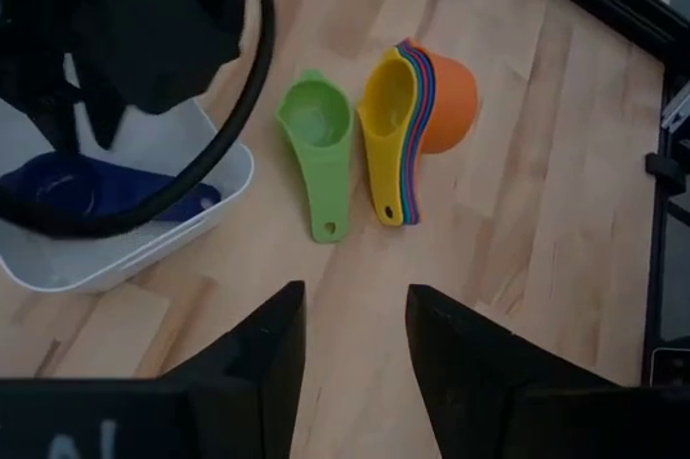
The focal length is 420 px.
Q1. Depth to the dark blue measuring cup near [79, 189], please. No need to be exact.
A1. 27cm

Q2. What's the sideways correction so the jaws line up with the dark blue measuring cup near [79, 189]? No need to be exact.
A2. left by 17cm

